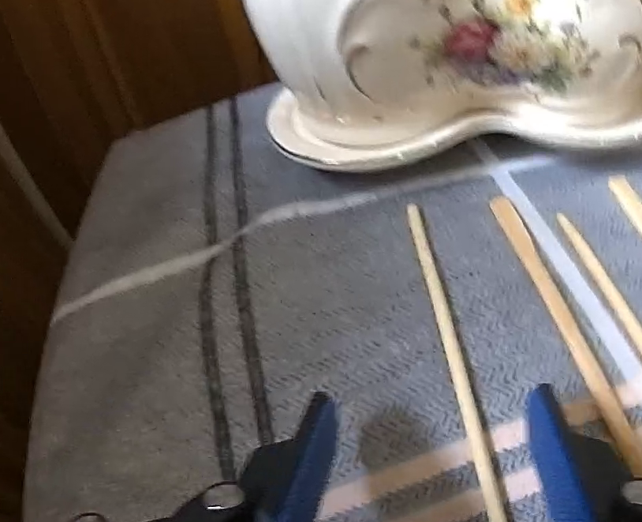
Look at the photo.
From the viewpoint of this photo, point (577, 215) is 174mm away.
In the depth comparison of point (279, 24) and point (172, 238), the closer one is point (279, 24).
The depth of point (222, 440) is 145mm.
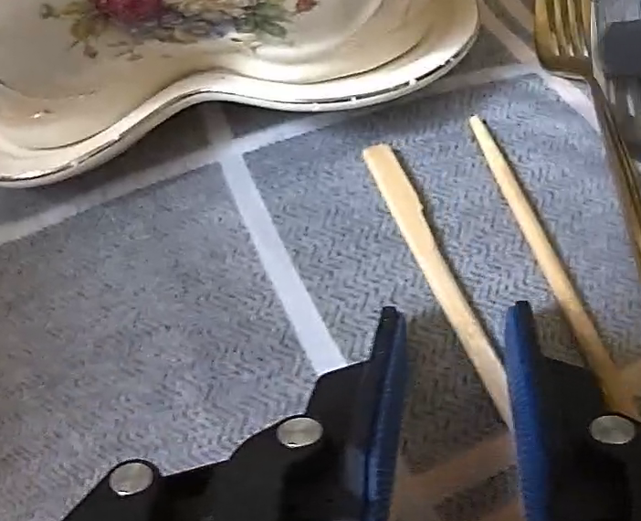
From the viewpoint of this photo, point (276, 453) is 80mm away.
In the depth comparison of point (179, 377) and point (286, 493), the closer one is point (286, 493).
The depth of point (480, 280) is 140mm.
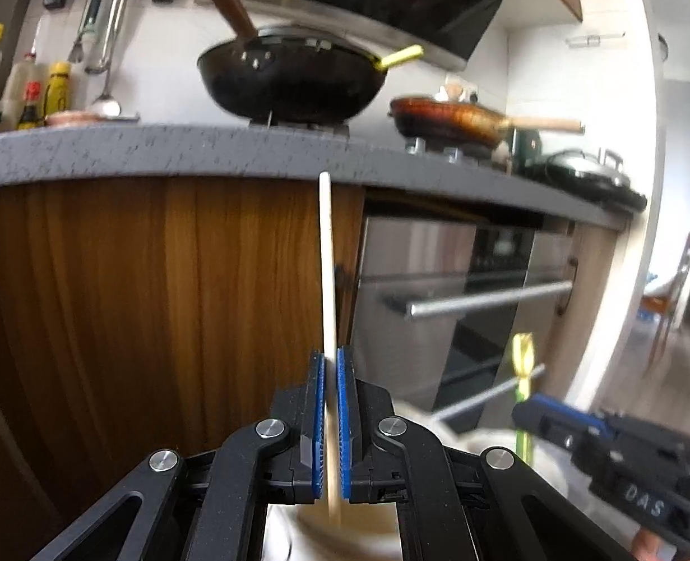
From the viewpoint of this photo, point (175, 61) is 653mm away.
In the depth comparison of point (96, 321) and point (199, 31), the closer one is point (96, 321).
The depth of point (202, 448) is 388mm.
